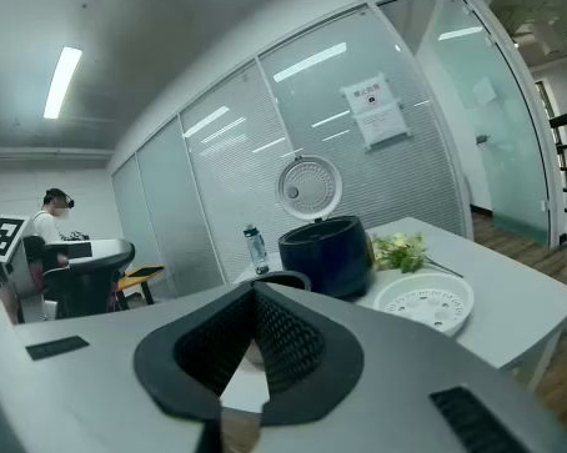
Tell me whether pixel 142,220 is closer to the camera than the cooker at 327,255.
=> Nope.
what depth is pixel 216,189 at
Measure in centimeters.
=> Approximately 174.7 cm.
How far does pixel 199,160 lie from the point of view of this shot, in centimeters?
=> It's 174.5 cm away.
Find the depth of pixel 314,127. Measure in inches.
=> Its depth is about 51.8 in.
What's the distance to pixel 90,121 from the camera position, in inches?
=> It's about 68.0 in away.
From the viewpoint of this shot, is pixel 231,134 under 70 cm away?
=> Nope.
